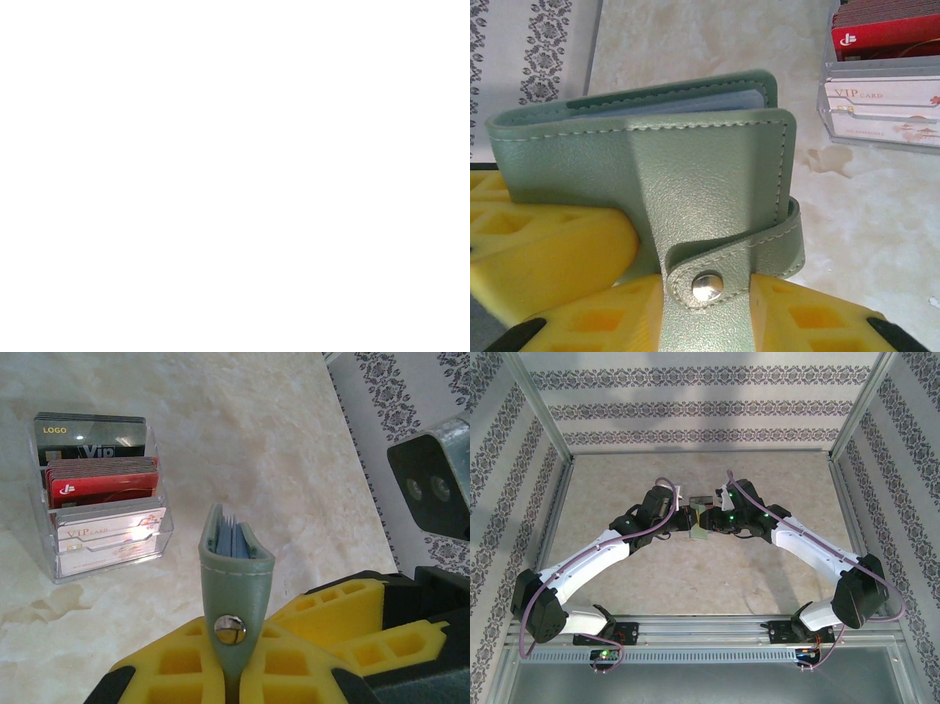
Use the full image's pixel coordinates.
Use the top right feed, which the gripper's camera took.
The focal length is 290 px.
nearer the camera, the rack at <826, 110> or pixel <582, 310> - Pixel <582, 310>.
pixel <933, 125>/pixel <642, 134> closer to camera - Pixel <642, 134>.
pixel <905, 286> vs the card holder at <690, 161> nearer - The card holder at <690, 161>.
